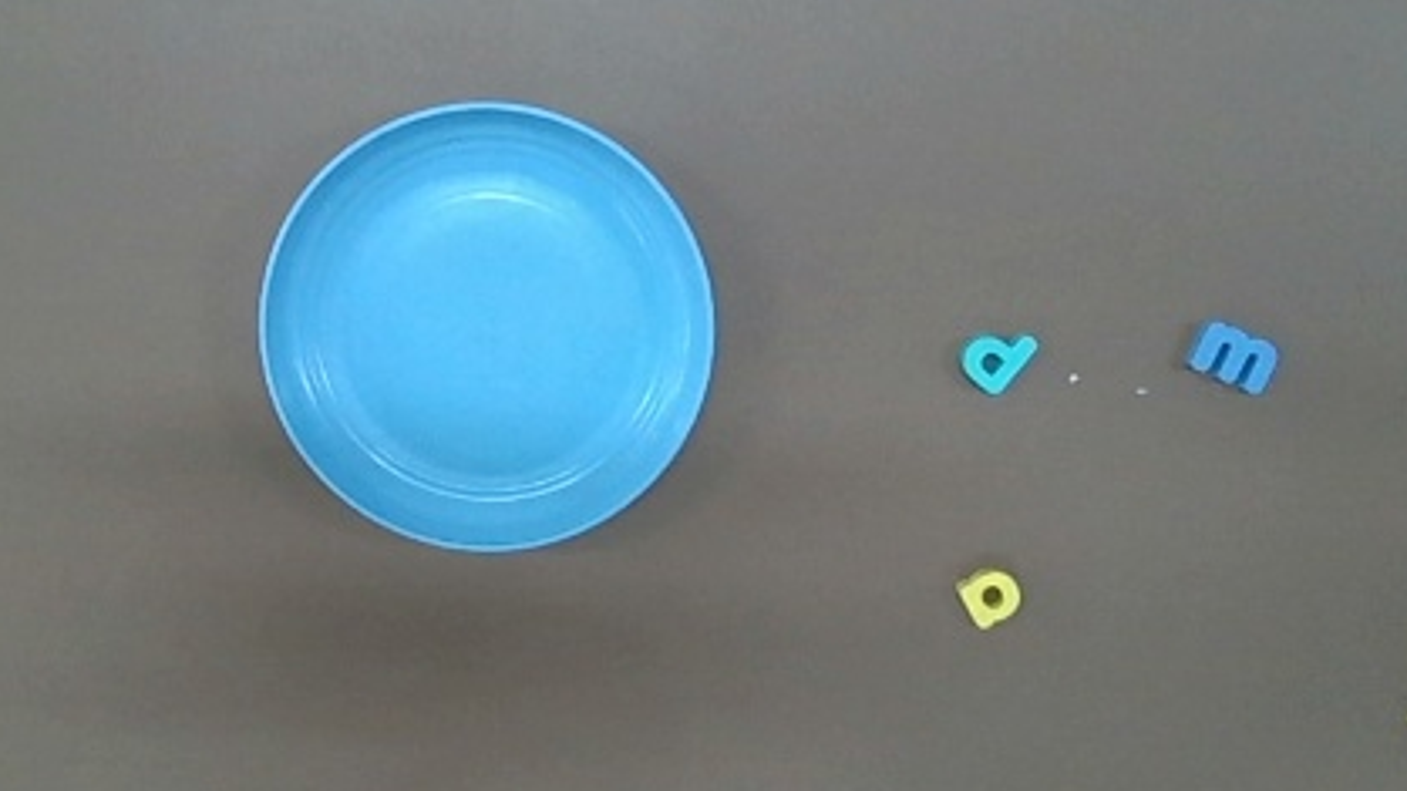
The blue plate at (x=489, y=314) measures 0.20 m across.
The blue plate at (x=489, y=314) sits 0.58 m from the camera.
